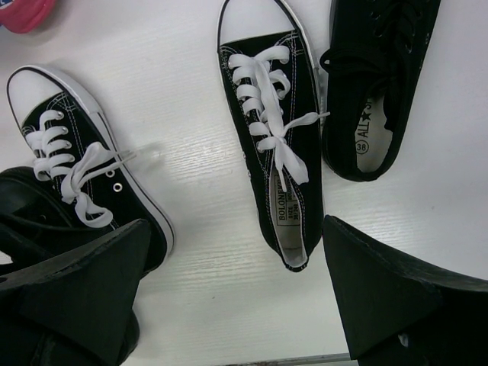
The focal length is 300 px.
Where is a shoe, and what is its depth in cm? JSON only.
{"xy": [374, 60], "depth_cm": 22.1}
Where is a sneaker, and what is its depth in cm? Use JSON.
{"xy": [62, 122], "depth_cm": 30.6}
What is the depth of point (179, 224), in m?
0.332
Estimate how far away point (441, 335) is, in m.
0.061
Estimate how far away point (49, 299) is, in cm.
7.4
